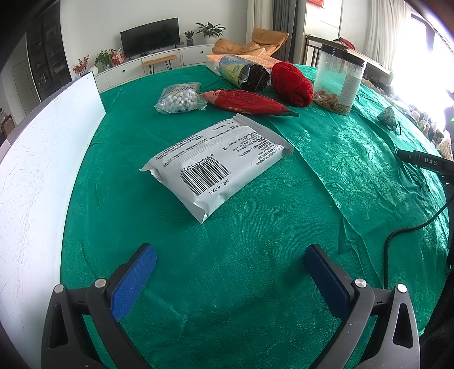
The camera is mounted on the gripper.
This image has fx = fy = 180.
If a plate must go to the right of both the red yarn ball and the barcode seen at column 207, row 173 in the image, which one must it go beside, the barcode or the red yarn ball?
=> the red yarn ball
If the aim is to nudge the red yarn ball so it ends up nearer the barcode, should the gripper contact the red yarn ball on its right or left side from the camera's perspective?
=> right
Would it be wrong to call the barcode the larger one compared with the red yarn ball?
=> yes
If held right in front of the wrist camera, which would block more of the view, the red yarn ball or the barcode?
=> the red yarn ball
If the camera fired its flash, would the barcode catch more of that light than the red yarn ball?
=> yes
